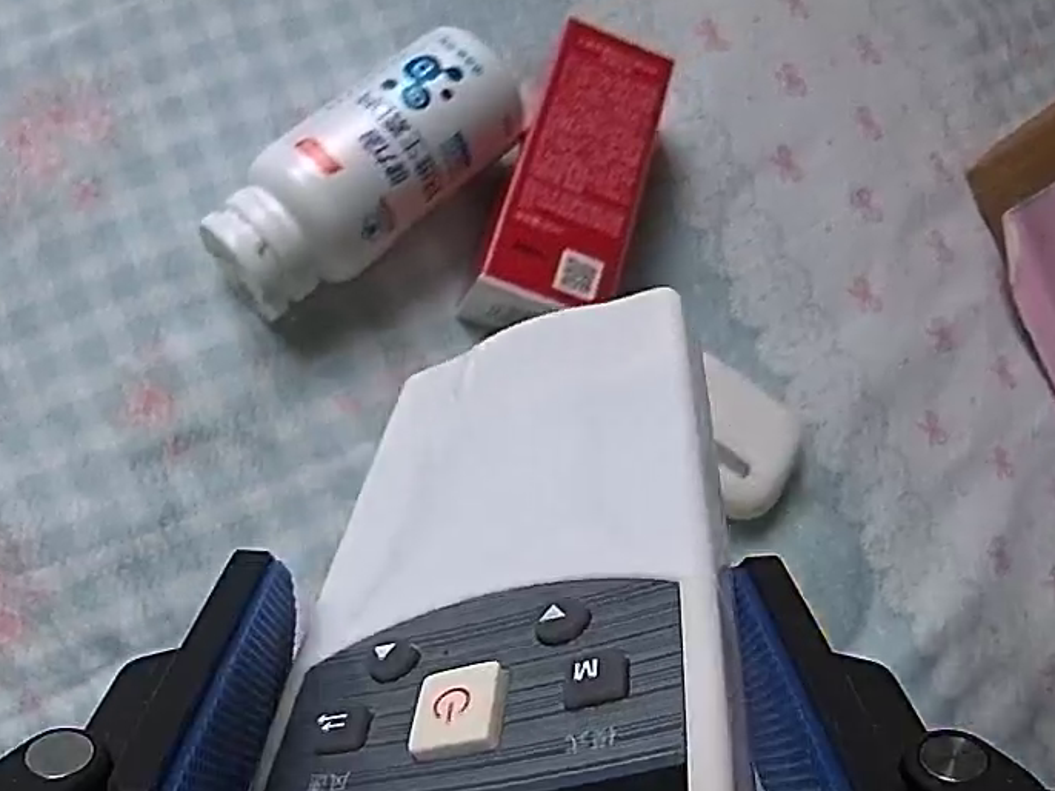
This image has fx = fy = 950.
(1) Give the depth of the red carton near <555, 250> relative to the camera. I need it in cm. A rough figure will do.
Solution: Approximately 29 cm.
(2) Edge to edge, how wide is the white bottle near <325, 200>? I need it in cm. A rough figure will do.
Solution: Around 5 cm across.
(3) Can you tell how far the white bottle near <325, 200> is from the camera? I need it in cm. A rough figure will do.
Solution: About 27 cm from the camera.
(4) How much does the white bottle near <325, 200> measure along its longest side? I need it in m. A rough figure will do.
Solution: Roughly 0.11 m at its longest.
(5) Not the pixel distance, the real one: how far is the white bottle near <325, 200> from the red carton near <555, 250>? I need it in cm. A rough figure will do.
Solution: ~7 cm
